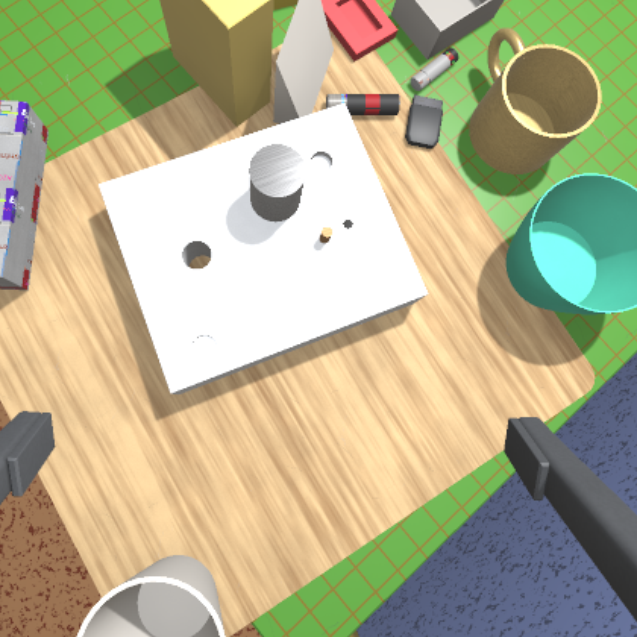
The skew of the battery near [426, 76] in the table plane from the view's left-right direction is 41 deg.
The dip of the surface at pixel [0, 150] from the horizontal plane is 0 deg.
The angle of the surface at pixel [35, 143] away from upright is 0 deg.
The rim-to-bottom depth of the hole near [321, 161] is 8 mm.
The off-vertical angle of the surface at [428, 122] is 90 deg.
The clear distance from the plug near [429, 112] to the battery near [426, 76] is 7 mm.
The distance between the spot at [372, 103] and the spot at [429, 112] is 55 mm.
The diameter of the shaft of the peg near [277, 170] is 40 mm.
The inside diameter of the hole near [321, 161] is 18 mm.
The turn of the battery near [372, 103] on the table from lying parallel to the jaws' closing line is 3 deg.
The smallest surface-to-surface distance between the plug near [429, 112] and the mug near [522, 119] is 28 mm.
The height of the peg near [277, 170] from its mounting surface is 56 mm.
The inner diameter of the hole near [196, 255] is 23 mm.
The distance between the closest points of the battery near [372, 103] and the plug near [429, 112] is 10 mm.
